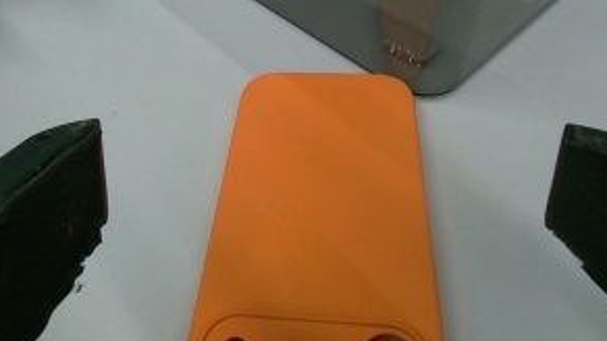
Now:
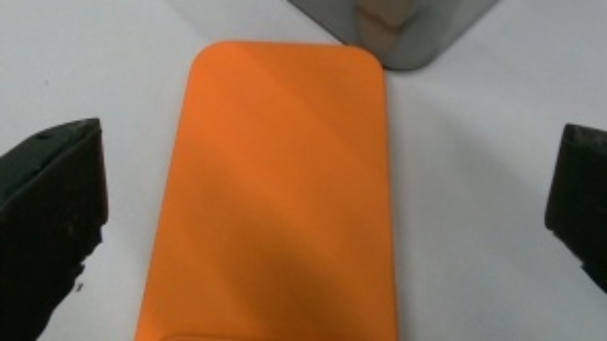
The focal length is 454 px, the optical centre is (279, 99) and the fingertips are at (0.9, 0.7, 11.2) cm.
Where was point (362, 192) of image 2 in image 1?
[400, 191]
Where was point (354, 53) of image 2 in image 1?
[385, 79]
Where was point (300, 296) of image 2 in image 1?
[346, 278]
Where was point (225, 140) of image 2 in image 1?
[273, 151]
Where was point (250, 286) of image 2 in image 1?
[299, 270]
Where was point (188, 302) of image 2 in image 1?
[241, 285]
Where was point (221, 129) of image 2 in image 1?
[269, 142]
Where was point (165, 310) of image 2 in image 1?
[220, 292]
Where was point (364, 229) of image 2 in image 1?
[403, 221]
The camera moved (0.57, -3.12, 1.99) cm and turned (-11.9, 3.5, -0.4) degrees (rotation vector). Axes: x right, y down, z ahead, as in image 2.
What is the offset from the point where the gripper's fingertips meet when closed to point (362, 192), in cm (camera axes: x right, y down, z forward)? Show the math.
Same point in image 1: (400, 191)
Lens distortion: small
Without the rotation = (400, 191) rotated by (11.9, -3.5, 0.4) degrees = (368, 96)
Shift in y = 96 - 192 = -96 px
Pixels from centre = 96 - 99 = -3 px
Depth = (focal length · move down - pixels from centre · move ahead) / shift = (454 · (-3.12) - (-3) · 1.99) / (-96) = (-1416.48 - (-5.97)) / (-96) = -1410.51 / (-96) = 14.7 cm
Right of the camera = (x - centre x) · depth / focal length = (362 - 279) · 14.7 / 454 = 2.7 cm
Down from the camera = (y - centre y) · depth / focal length = (192 - 99) · 14.7 / 454 = 3.0 cm
Offset = (right, down, depth) - fingertips = (2.7, 3.0, 14.7) - (0.9, 0.7, 11.2) = (1.8, 2.3, 3.5) cm
Is that point where the fingertips would close? no
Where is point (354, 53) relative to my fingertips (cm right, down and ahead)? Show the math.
Same point in image 1: (385, 79)
Lens distortion: small
Without the rotation = (385, 79) rotated by (11.9, -3.5, 0.4) degrees = (359, -16)
Shift in y = -16 - 53 = -69 px
Pixels from centre = -16 - 99 = -115 px
Depth = (focal length · move down - pixels from centre · move ahead) / shift = (454 · (-3.12) - (-115) · 1.99) / (-69) = (-1416.48 - (-228.85)) / (-69) = -1187.63 / (-69) = 17.2 cm
Right of the camera = (x - centre x) · depth / focal length = (354 - 279) · 17.2 / 454 = 2.8 cm
Down from the camera = (y - centre y) · depth / focal length = (53 - 99) · 17.2 / 454 = -1.7 cm
Offset = (right, down, depth) - fingertips = (2.8, -1.7, 17.2) - (0.9, 0.7, 11.2) = (1.9, -2.4, 6.0) cm
Is that point where the fingertips would close? no
